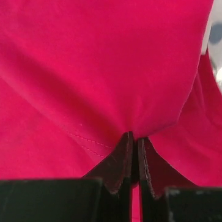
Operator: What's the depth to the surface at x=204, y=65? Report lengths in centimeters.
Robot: Roughly 17.5 cm.
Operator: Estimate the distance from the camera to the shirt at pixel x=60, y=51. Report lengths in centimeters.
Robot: Looks like 20.2 cm.
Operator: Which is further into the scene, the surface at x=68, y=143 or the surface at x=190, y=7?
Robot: My answer is the surface at x=68, y=143.
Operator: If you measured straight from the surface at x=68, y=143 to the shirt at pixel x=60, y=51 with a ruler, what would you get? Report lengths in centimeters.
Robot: My estimate is 8.9 cm.
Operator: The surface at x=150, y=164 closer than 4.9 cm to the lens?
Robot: nope
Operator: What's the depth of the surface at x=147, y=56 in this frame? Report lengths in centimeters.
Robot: Roughly 18.2 cm from the viewpoint.
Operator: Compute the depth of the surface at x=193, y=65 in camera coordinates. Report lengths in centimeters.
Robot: 16.8 cm.
